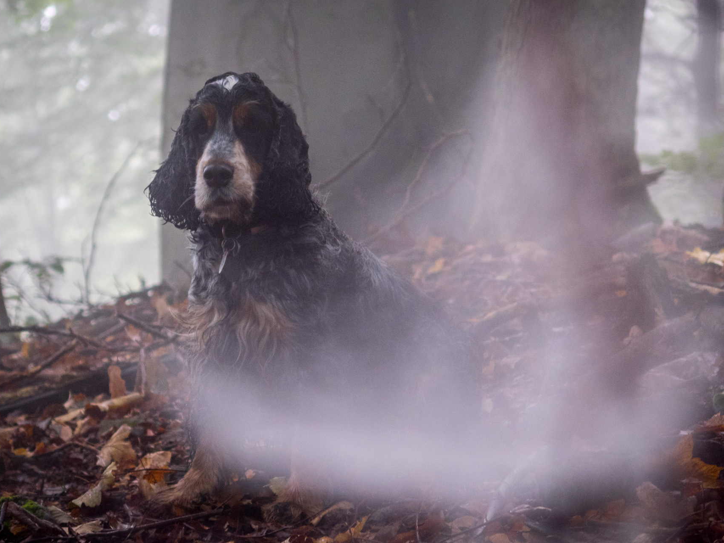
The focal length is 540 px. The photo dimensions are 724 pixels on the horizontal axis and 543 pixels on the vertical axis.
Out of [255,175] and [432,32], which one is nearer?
[255,175]

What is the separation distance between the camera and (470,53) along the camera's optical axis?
794cm

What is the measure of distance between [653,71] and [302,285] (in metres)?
21.6

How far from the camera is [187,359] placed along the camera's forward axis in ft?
11.4

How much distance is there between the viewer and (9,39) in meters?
26.1

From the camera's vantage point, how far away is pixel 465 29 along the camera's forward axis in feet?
26.2

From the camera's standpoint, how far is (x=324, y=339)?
10.2ft

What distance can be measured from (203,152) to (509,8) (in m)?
4.78

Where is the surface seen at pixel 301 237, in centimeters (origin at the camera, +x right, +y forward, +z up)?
(-35, 313, 19)

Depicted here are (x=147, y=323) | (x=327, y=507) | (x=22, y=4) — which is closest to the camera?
(x=327, y=507)

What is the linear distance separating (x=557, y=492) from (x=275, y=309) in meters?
1.66

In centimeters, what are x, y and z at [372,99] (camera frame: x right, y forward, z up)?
(15, 768, 243)

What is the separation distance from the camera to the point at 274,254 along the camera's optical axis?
10.0 ft

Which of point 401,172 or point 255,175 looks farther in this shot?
point 401,172

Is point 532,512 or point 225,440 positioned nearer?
point 532,512

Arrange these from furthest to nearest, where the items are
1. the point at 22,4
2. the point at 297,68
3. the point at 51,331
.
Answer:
the point at 22,4 > the point at 297,68 > the point at 51,331

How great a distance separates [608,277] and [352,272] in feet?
8.24

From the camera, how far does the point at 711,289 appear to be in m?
3.66

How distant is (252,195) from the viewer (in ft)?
9.64

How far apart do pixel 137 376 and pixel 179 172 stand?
6.63 feet

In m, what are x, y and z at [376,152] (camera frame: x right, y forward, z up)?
(0.20, 7.71, 1.68)

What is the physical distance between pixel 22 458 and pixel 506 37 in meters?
6.16

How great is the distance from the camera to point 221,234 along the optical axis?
3.12 meters
